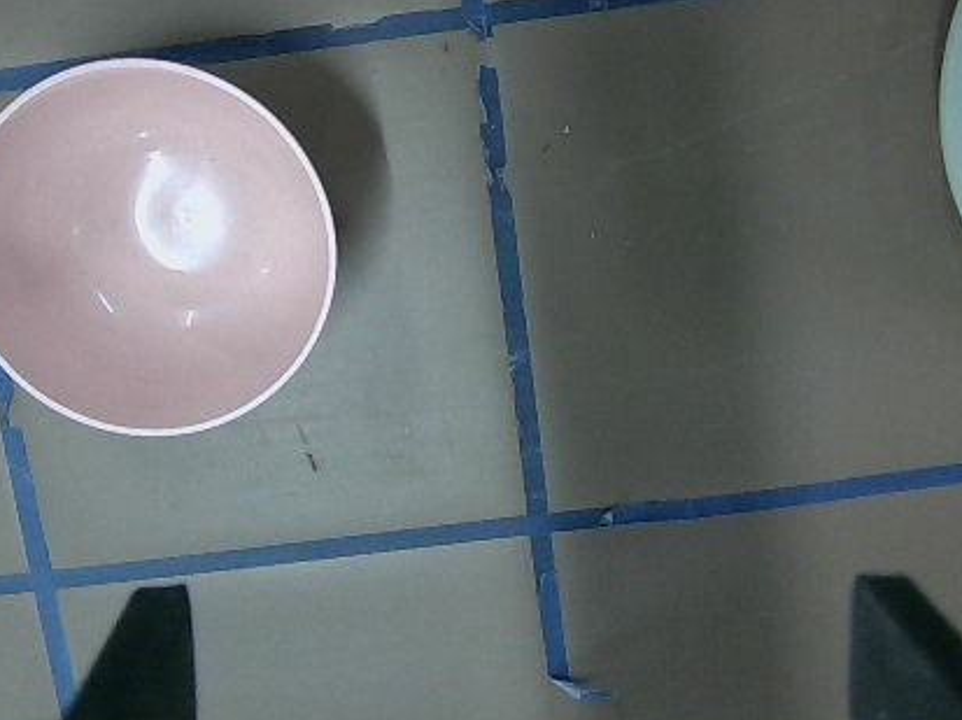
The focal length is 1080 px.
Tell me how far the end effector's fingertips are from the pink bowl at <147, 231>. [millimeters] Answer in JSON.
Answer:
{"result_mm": 348}
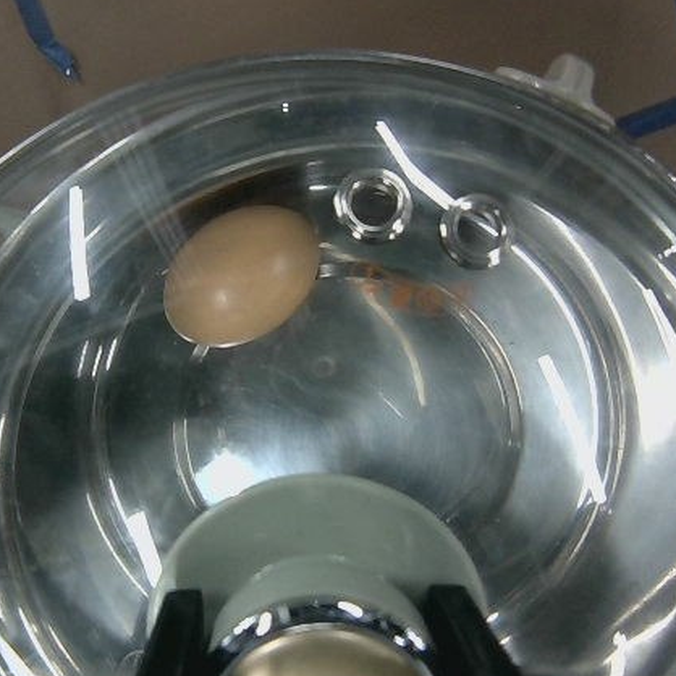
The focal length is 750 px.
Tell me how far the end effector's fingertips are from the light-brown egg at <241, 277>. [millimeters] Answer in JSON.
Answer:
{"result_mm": 127}
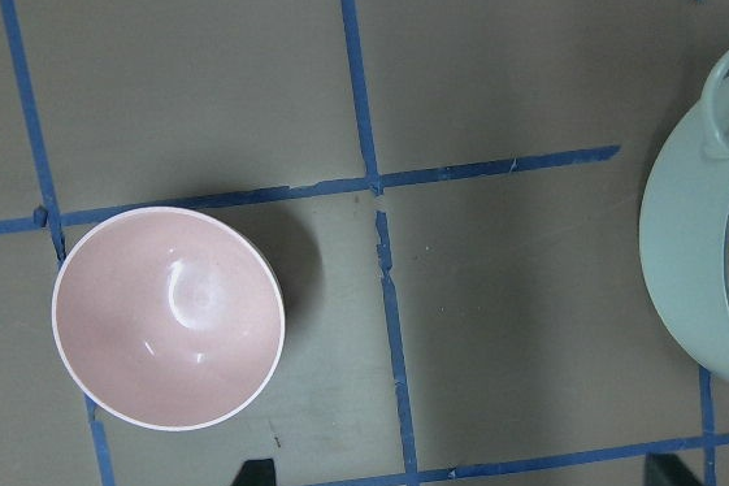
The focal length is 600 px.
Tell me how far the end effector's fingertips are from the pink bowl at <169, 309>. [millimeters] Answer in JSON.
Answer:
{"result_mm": 344}
